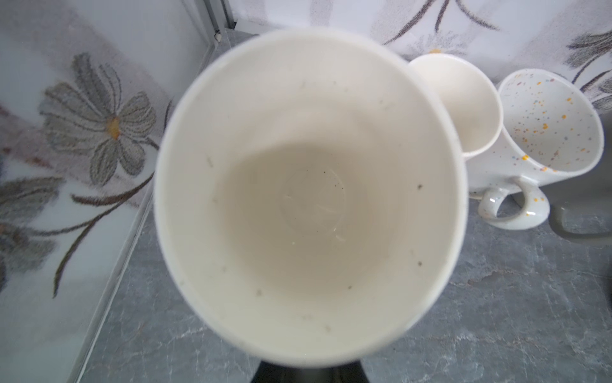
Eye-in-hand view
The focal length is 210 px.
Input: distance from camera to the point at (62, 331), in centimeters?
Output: 18.6 centimeters
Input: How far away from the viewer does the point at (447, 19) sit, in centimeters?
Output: 26.4 centimeters
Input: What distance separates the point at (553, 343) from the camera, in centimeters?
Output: 21.2 centimeters
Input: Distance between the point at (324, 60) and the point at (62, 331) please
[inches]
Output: 11.6 inches
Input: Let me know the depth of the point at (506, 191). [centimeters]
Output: 18.9 centimeters
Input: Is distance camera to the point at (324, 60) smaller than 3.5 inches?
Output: yes
